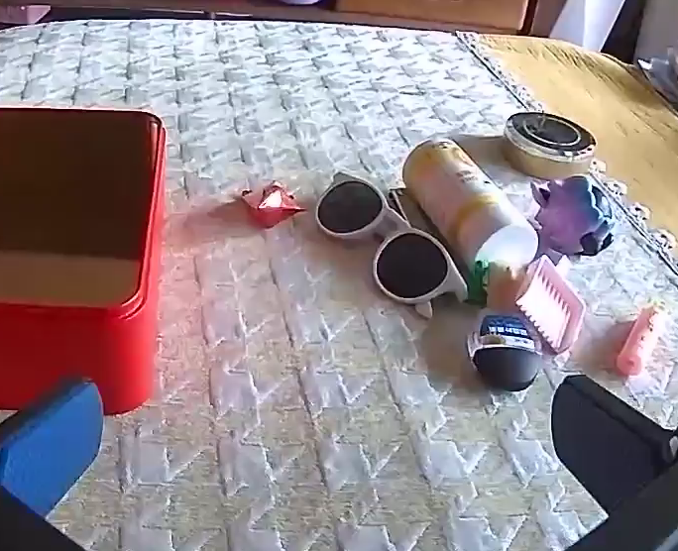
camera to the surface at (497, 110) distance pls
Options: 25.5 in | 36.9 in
25.5 in

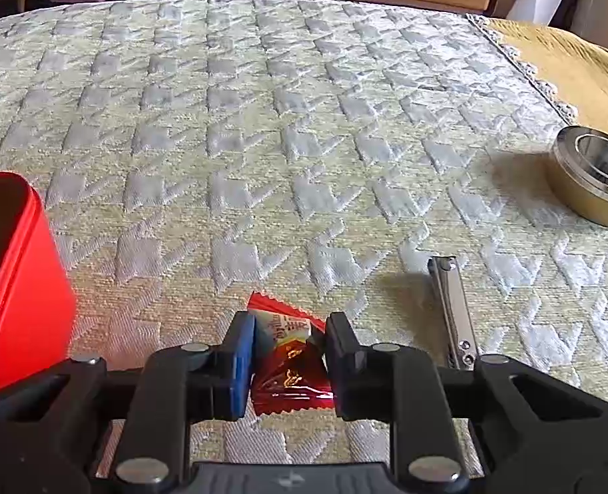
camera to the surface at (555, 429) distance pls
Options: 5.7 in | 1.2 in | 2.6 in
2.6 in

